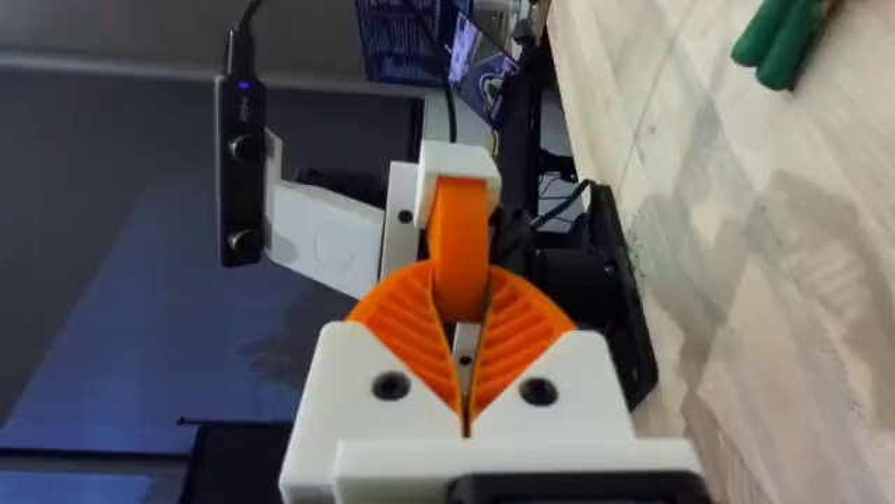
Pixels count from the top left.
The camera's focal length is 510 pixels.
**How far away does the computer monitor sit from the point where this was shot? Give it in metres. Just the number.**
1.044

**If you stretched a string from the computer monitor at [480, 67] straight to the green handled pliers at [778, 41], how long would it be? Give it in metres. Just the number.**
0.859

